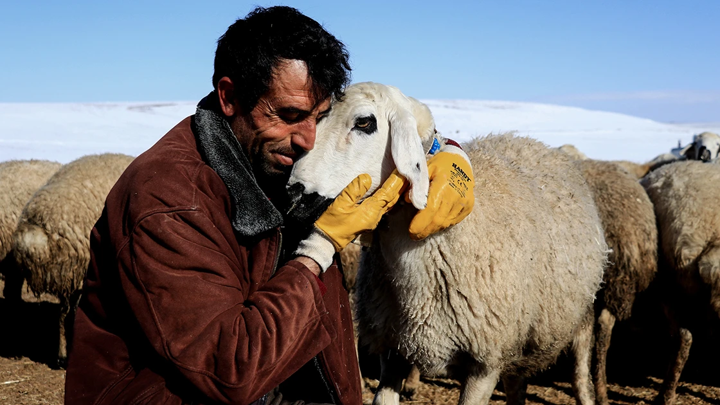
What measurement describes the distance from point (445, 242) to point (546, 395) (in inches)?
122

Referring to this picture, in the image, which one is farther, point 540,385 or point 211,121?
point 540,385

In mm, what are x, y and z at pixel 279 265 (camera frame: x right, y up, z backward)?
(-292, -229, -2205)

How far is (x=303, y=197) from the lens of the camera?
220 cm

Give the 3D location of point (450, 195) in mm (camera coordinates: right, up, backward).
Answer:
(373, 30, -2482)

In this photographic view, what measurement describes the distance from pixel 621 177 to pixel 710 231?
844 millimetres

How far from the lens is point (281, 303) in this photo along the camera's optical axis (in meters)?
1.74

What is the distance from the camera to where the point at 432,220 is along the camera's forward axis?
8.09 feet

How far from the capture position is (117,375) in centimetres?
185

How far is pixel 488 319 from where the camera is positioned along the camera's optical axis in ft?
9.34

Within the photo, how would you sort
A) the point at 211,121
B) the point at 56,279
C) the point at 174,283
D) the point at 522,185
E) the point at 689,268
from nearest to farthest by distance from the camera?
1. the point at 174,283
2. the point at 211,121
3. the point at 522,185
4. the point at 689,268
5. the point at 56,279

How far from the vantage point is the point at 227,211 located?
6.36 feet

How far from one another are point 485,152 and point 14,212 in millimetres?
5395

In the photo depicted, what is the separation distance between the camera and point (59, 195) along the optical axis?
570 centimetres

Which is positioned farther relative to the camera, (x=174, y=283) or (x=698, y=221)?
(x=698, y=221)

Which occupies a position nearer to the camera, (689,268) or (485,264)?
(485,264)

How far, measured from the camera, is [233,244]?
1.94 metres

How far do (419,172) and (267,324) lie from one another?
97 cm

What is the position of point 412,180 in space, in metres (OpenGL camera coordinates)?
(0.20, 0.09, -2.35)

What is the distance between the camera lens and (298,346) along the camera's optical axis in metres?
1.79

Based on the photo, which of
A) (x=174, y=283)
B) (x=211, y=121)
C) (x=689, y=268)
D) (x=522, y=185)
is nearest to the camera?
(x=174, y=283)

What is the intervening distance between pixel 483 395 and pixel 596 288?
137 cm

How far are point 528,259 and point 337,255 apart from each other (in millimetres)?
1090
